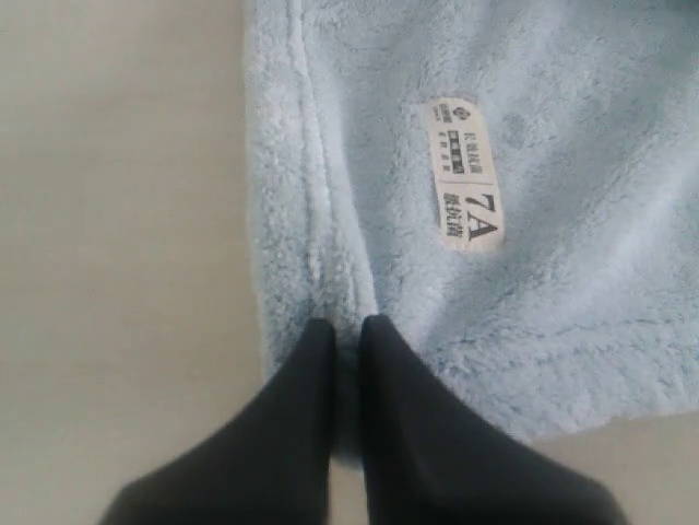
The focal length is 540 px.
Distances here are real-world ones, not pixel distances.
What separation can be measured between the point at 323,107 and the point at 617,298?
11.4cm

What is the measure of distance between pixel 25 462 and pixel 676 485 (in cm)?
20.7

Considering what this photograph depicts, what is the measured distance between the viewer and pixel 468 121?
0.193 meters

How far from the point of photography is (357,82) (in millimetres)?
195

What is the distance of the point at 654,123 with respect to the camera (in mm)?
189

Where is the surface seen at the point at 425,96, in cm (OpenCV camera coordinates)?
(2.8, -5.1, 19.4)

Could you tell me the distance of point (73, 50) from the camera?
21.7cm

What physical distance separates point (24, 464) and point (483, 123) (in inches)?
7.55

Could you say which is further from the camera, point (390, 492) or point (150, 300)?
point (150, 300)

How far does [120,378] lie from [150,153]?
0.267 feet

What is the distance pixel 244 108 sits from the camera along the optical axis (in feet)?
0.677

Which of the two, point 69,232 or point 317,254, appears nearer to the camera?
point 317,254

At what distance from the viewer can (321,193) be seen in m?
0.149

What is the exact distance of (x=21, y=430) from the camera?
6.99 inches

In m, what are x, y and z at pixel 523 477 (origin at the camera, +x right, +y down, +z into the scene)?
(0.019, 0.026, 0.059)

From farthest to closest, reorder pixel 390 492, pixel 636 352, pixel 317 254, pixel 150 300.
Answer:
1. pixel 150 300
2. pixel 636 352
3. pixel 317 254
4. pixel 390 492

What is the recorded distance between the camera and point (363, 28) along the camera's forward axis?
20.5 centimetres
